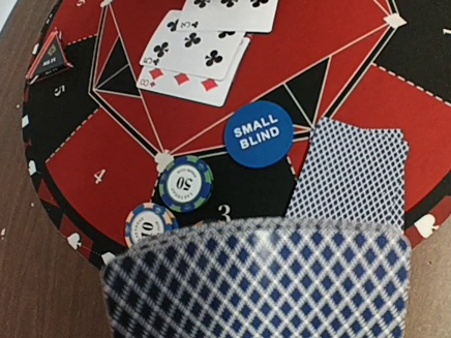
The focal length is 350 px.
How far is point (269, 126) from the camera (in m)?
0.237
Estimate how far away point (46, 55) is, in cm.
30.9
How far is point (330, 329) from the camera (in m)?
0.064
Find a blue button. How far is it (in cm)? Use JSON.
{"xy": [260, 128], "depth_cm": 23.8}
